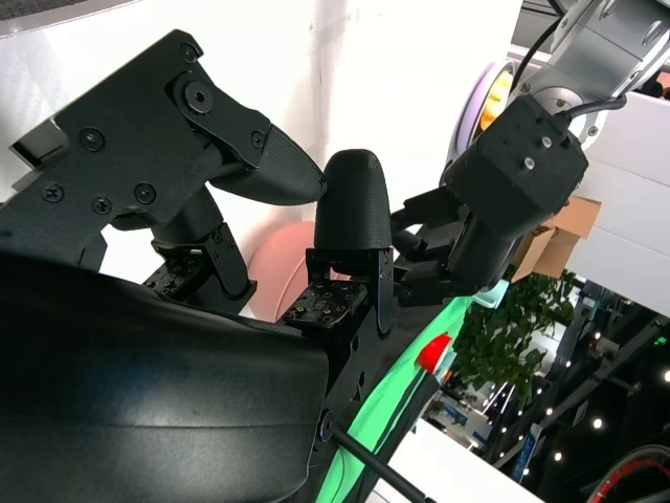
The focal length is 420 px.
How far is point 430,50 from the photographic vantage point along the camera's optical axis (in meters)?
0.50

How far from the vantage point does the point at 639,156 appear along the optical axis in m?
1.69

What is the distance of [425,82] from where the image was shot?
0.53 metres

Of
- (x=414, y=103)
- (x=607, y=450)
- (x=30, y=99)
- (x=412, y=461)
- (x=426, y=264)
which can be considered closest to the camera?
(x=30, y=99)

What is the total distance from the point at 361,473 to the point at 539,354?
332.7 cm

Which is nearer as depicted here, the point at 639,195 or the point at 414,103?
the point at 414,103

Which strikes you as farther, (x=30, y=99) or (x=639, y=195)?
(x=639, y=195)

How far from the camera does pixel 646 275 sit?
6.845 feet

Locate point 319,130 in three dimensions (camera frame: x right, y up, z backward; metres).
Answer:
(-0.017, 0.114, -0.379)

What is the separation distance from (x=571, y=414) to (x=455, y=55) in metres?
6.06

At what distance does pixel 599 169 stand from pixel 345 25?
1.88 metres

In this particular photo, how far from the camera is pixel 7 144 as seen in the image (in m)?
0.17

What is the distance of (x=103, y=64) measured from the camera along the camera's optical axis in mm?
193

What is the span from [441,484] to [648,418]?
4.40 metres

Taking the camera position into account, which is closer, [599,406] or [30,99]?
[30,99]

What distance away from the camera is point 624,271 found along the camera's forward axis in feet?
7.01

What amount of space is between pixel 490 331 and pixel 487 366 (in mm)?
329

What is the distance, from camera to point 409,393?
1.08 m

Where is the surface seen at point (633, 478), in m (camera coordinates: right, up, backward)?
(3.260, -2.465, -4.496)

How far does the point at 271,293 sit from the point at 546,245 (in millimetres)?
1950

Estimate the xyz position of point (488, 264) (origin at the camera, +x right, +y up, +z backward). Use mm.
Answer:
(114, -8, -311)

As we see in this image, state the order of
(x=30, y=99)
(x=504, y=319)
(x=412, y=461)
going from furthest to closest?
(x=504, y=319) → (x=412, y=461) → (x=30, y=99)

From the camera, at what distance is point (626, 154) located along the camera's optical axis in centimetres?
171.3
